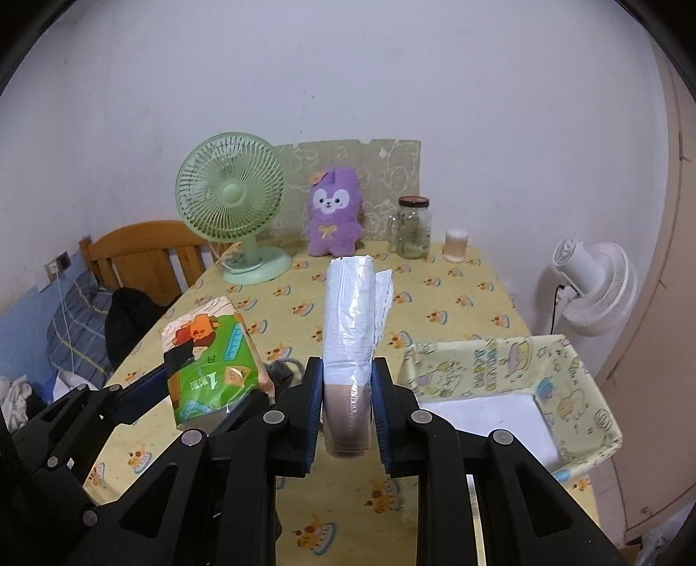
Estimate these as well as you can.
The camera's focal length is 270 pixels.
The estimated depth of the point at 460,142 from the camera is 0.55 meters.
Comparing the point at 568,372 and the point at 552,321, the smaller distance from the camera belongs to the point at 568,372.
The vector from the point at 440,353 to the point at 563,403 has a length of 0.16 meters.
